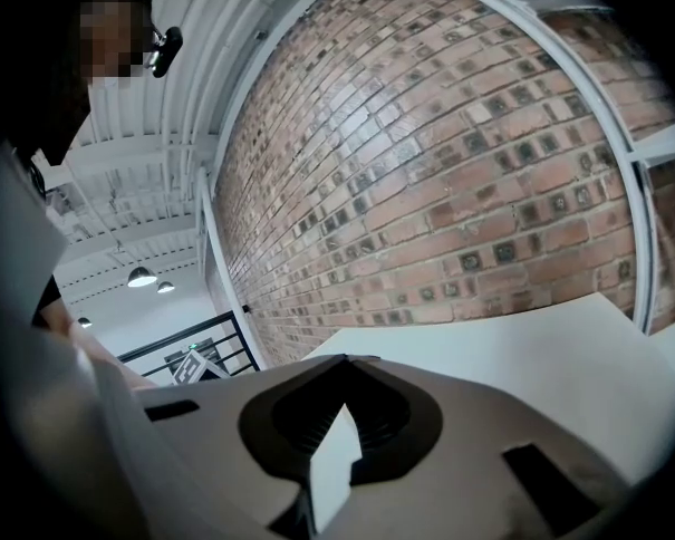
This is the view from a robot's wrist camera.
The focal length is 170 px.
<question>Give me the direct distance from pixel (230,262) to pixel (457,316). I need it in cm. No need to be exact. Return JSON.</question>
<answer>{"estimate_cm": 209}</answer>
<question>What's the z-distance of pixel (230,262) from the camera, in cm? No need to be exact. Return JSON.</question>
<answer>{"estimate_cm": 177}</answer>
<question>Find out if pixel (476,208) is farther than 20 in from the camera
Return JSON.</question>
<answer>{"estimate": false}</answer>
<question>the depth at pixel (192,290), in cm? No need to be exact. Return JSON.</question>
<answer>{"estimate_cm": 386}</answer>
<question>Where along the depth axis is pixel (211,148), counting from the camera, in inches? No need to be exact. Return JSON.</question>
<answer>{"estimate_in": 56}</answer>
